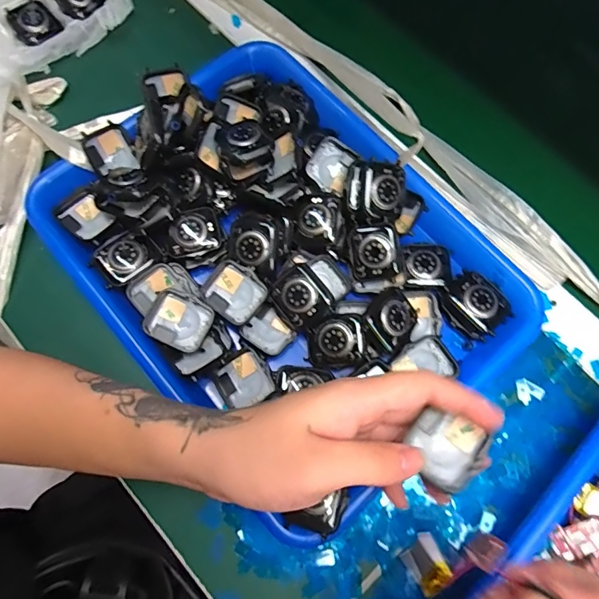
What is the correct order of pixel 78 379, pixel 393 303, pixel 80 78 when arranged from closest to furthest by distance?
pixel 78 379
pixel 393 303
pixel 80 78

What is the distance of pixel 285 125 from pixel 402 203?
10.6 centimetres

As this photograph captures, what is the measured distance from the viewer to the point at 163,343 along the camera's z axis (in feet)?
1.000

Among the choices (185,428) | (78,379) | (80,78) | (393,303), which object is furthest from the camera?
(80,78)

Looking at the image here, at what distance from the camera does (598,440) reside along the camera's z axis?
28.6 cm

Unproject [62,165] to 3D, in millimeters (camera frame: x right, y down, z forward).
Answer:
(-183, -104, 338)

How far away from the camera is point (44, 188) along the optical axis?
1.093ft

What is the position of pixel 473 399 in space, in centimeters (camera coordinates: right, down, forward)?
(8.8, 5.1, 22.2)

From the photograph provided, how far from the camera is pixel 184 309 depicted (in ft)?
1.036

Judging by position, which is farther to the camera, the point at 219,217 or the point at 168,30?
the point at 168,30

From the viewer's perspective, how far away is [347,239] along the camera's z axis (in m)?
0.333

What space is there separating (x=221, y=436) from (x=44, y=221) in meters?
0.236

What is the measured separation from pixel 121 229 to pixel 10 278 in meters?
0.096

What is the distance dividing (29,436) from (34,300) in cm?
12.9

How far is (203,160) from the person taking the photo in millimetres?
329

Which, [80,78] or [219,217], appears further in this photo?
[80,78]

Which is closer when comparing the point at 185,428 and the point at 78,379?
the point at 185,428

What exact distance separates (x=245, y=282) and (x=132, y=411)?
0.420ft

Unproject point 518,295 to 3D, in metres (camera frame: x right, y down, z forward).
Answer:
(0.161, -0.003, 0.320)

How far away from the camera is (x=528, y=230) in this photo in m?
0.343

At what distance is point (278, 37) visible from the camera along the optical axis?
0.408 m

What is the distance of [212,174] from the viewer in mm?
334

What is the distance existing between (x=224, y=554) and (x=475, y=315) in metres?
0.241
